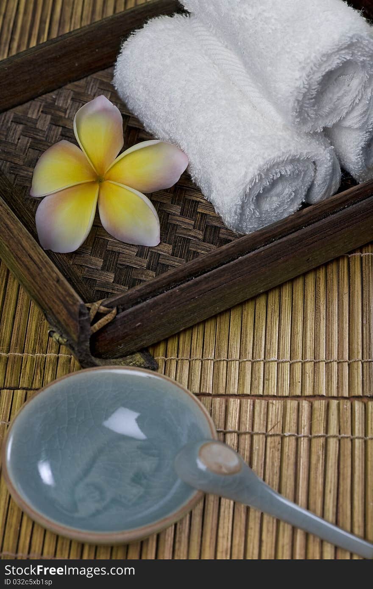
1. Actual length of the pink-tinged petal located at <149, 166>, please. Measure in centimeters. Tell me briefly.
It's 4.1 centimetres long.
2. I'm about to grab the frangipani flower. How wide is it (centimeters)? Tell me briefly.
Roughly 7.3 centimetres.
3. check: width of the white terry towel located at <220, 128> < 6 centimetres?
Yes
